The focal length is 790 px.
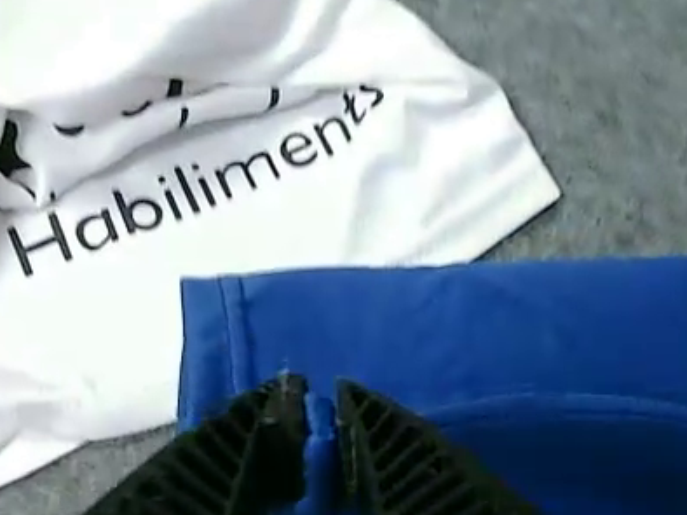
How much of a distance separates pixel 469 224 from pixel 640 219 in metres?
0.055

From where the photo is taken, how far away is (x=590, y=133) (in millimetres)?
261

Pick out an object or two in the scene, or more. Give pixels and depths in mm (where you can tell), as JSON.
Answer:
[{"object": "blue shirt", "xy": [595, 437]}, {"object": "crumpled white shirt", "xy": [161, 173], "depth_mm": 259}]

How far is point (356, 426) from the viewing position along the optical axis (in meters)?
0.117

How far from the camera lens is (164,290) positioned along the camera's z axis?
247mm

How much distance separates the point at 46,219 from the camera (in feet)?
0.837

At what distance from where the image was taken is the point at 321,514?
126 mm

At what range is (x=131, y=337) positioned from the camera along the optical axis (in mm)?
243

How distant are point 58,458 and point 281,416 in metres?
0.141

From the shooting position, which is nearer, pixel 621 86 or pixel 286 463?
pixel 286 463

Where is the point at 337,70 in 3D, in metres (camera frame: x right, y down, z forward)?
(-0.002, -0.060, 0.257)

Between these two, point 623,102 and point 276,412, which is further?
point 623,102

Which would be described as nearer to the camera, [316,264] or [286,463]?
[286,463]

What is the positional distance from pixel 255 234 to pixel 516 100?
3.88 inches

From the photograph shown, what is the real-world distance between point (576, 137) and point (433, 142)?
49 mm

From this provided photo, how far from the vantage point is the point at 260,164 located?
258 millimetres

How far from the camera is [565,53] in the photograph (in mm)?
271

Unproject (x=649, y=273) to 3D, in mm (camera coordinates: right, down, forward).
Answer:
(86, 4, 223)
